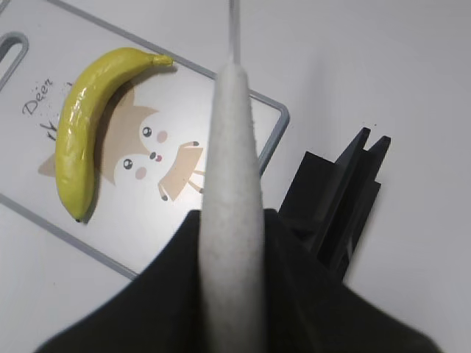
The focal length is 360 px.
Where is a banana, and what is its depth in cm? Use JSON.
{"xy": [97, 84], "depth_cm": 36.0}
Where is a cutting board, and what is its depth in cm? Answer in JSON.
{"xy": [156, 128], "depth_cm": 37.7}
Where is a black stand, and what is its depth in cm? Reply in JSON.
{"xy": [329, 200], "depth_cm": 25.0}
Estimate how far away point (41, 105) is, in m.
0.393
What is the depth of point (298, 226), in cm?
27.2
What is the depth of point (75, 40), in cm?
40.7
